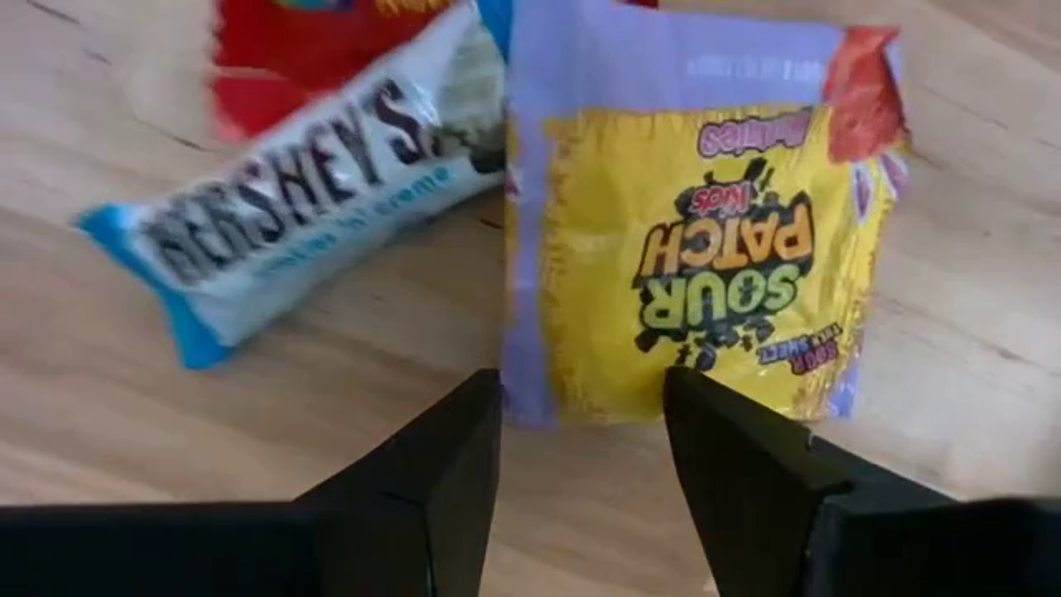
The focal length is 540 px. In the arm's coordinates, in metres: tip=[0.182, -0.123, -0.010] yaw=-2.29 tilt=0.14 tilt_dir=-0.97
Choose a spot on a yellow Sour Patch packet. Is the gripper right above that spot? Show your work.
Yellow Sour Patch packet: pixel (705, 249)
Going straight down, the gripper lands at: (592, 390)
Error right in the image ≈ 0.020 m
Error up in the image ≈ 0.029 m
Image right, in the arm's axes = (cos(yaw), sin(yaw)) = (cos(-2.29), sin(-2.29)) = (-0.659, -0.752)
Image up, in the arm's axes = (-sin(yaw), cos(yaw)) = (0.752, -0.659)
Move = error right × image right + error up × image up = 0.020 × (-0.659, -0.752) + 0.029 × (0.752, -0.659) = (0.009, -0.034) m
Goal = tip + move = (0.182, -0.123) + (0.009, -0.034) = (0.191, -0.157) m
Distance to move = √(0.009² + (-0.034)²) = 0.035 m
Lined up (within 0.02 m)? 0.035 ≥ 0.02, so no
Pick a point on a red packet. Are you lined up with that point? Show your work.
Red packet: pixel (307, 40)
Going straight down, the gripper lands at: (592, 390)
Error right in the image ≈ -0.050 m
Error up in the image ≈ 0.064 m
Image right, in the arm's axes = (cos(yaw), sin(yaw)) = (cos(-2.29), sin(-2.29)) = (-0.659, -0.752)
Image up, in the arm's axes = (-sin(yaw), cos(yaw)) = (0.752, -0.659)
Move = error right × image right + error up × image up = -0.050 × (-0.659, -0.752) + 0.064 × (0.752, -0.659) = (0.081, -0.005) m
Goal = tip + move = (0.182, -0.123) + (0.081, -0.005) = (0.263, -0.128) m
Distance to move = √(0.081² + (-0.005)²) = 0.081 m
Lined up (within 0.02 m)? 0.081 ≥ 0.02, so no
